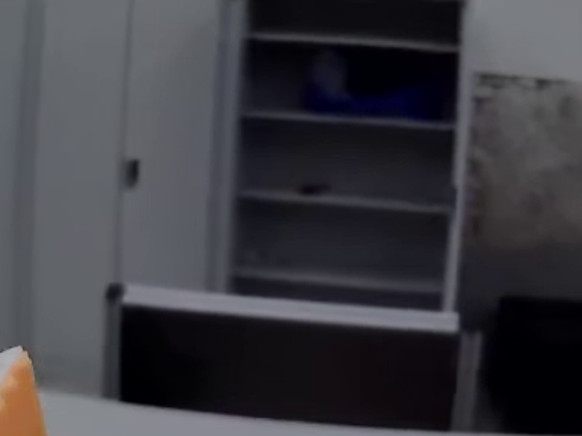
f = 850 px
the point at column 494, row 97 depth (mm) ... 3912
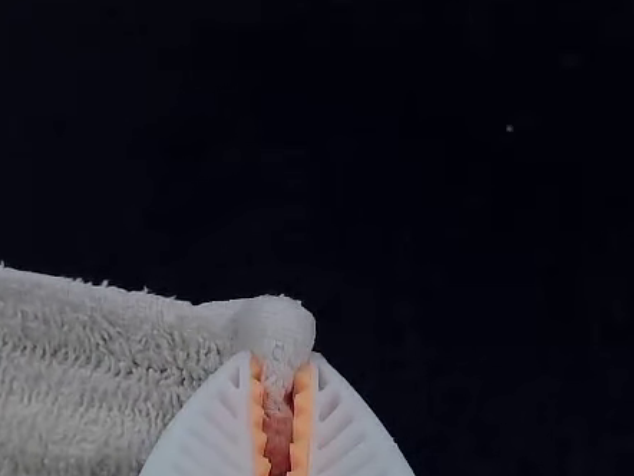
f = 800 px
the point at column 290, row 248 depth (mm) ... 299
